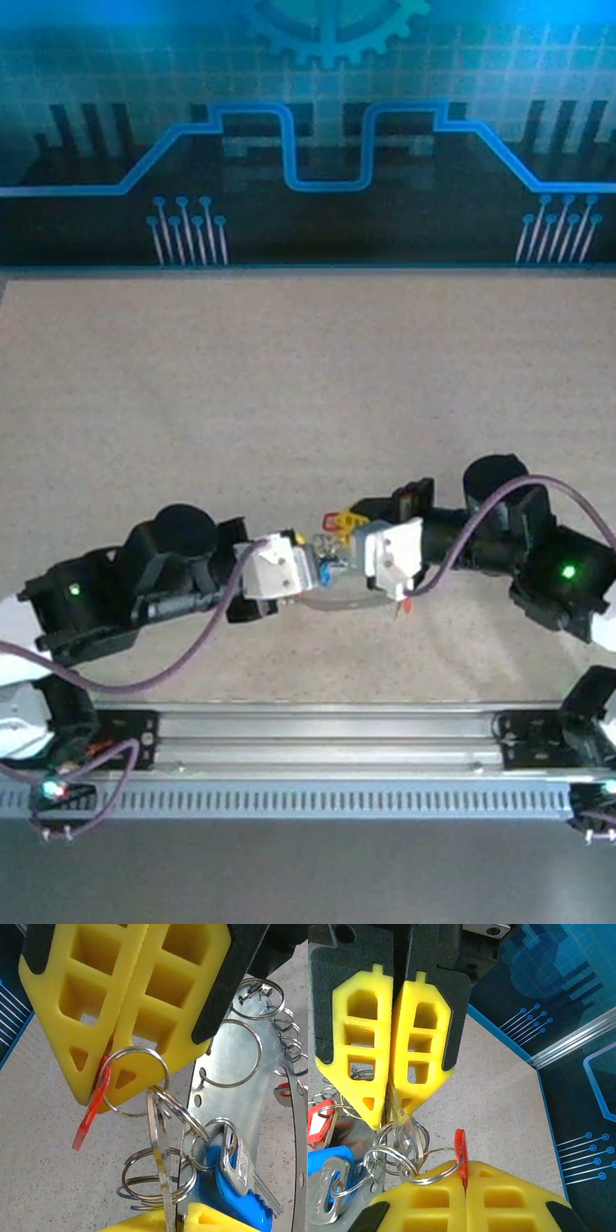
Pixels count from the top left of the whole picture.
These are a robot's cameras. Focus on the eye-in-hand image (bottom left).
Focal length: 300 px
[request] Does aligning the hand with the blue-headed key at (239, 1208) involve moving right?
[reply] Yes
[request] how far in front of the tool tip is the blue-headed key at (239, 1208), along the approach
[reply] Approximately 0.7 centimeters.
